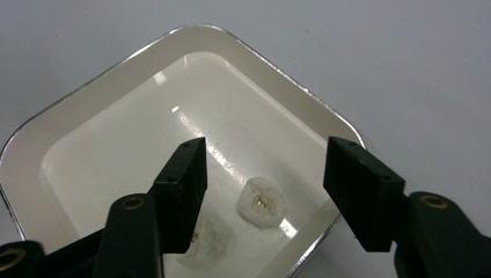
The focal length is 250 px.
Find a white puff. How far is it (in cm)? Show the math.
Location: (261, 204)
Opposite edges: (241, 192), (285, 214)
Apparent size = √((285 - 241)² + (214 - 192)²) = 49 px
Actual size ≈ 2.4 cm
Distance = focal length × actual size / apparent size = 250 × 2.4 / 49 = 12.2 cm
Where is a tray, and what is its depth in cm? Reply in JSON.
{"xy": [195, 87], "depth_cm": 16.7}
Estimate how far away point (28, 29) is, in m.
0.202
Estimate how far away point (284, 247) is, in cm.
12.0
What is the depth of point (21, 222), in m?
0.115
